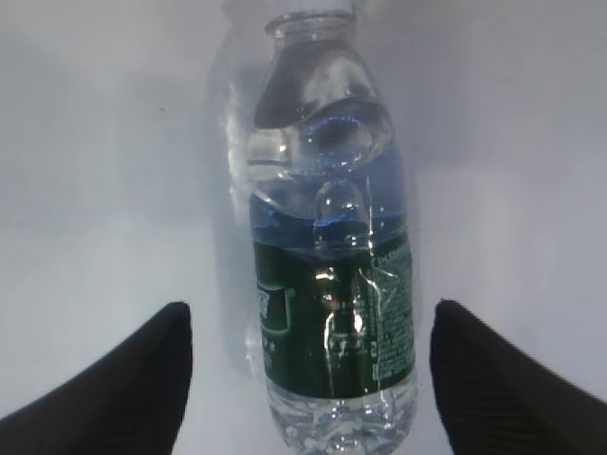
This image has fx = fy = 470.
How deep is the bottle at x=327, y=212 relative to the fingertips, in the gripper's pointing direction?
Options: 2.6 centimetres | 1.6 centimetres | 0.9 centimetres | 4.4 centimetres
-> 4.4 centimetres
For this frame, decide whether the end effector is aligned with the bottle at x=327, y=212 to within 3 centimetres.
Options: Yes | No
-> Yes
